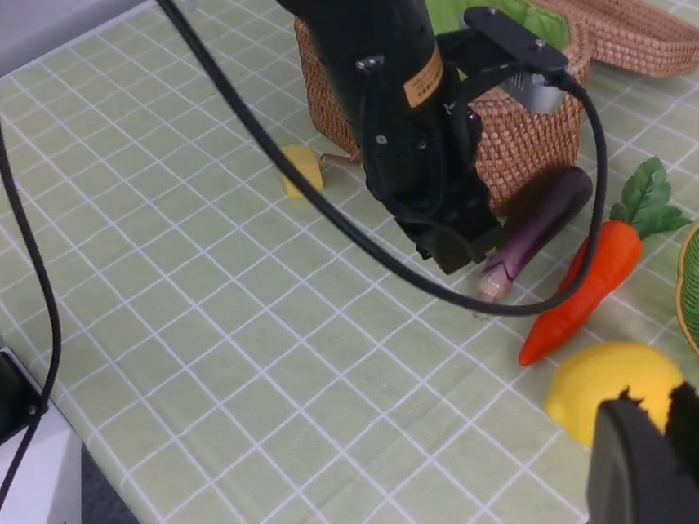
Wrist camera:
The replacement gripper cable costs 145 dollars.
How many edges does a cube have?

A cube has twelve edges.

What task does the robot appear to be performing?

Handling or sorting toy produce

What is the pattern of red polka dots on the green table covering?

It has white grid lines, not red polka dots

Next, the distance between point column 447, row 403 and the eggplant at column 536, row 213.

About 175 millimeters

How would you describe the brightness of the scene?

Evenly and adequately lit

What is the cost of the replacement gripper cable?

The replacement gripper cable costs 145 dollars.

